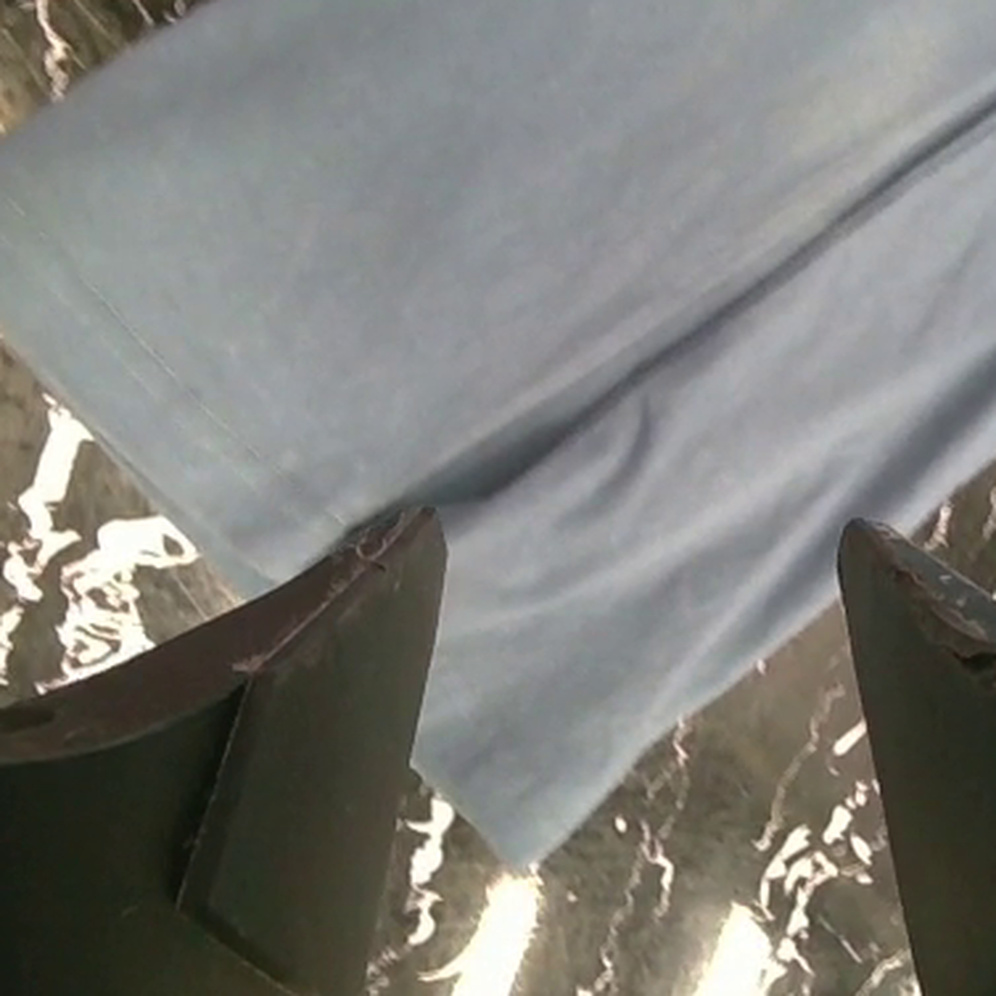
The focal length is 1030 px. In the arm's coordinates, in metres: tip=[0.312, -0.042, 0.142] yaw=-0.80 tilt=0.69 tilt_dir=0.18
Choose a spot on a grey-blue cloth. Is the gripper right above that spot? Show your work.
Grey-blue cloth: at (653, 202)
Spot straight below the gripper: (427, 340)
Error right in the picture ~ 0.062 m
Error up in the picture ~ 0.033 m
Picture right, in the arm's axes = (cos(yaw), sin(yaw)) = (cos(-0.80), sin(-0.80)) = (0.697, -0.717)
Picture up, in the arm's axes = (-sin(yaw), cos(yaw)) = (0.717, 0.697)
Move = error right * picture right + error up * picture up = 0.062 * (0.697, -0.717) + 0.033 * (0.717, 0.697) = (0.067, -0.021) m
Target = tip + move = (0.312, -0.042) + (0.067, -0.021) = (0.379, -0.063) m
Length of the move = sqrt(0.067**2 + (-0.021)**2) = 0.070 m
Lined up (within 0.02 m)? 0.070 >= 0.02, so no
